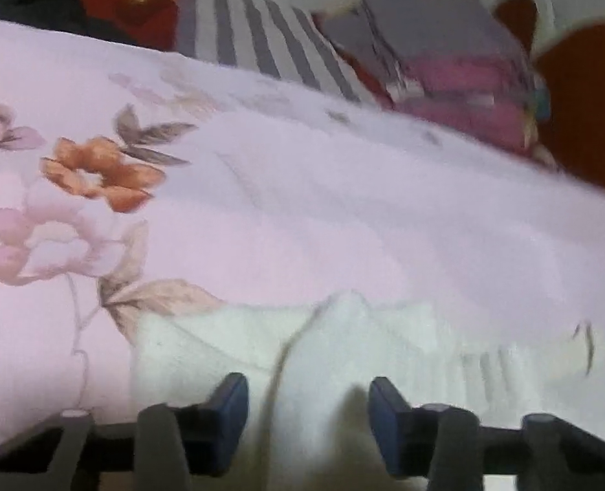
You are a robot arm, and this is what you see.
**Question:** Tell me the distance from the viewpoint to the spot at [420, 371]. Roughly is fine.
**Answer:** Around 0.19 metres.

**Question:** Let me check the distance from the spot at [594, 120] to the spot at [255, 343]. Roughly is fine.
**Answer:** Approximately 1.50 metres.

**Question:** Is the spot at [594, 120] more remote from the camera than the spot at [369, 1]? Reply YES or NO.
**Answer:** NO

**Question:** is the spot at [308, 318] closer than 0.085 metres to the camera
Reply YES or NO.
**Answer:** NO

